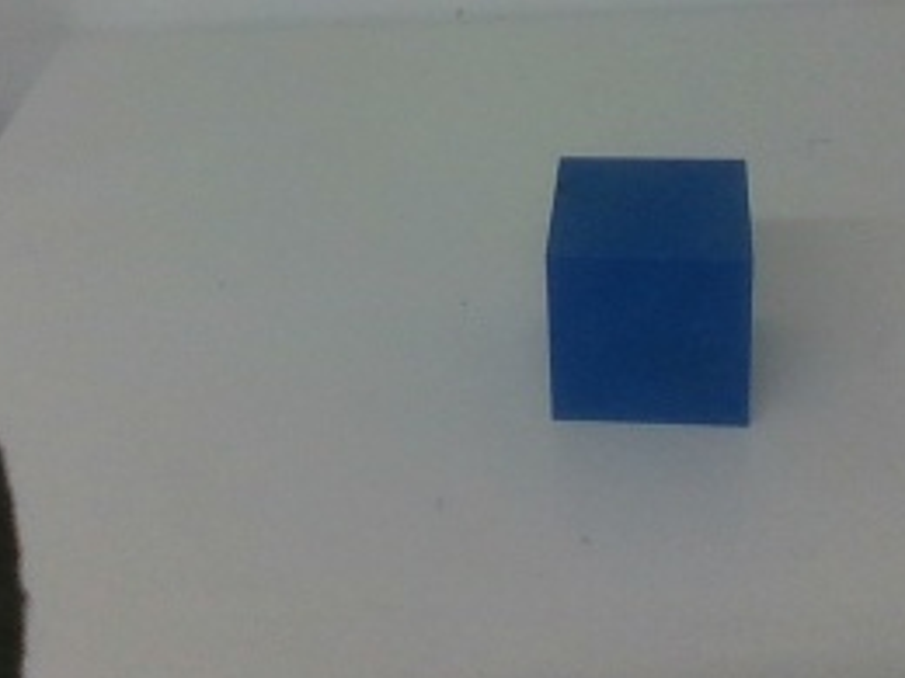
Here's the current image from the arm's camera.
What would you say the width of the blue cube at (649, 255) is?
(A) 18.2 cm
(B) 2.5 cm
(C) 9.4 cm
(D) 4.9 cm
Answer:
D
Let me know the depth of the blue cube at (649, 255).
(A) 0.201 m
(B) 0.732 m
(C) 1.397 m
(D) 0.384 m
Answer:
D
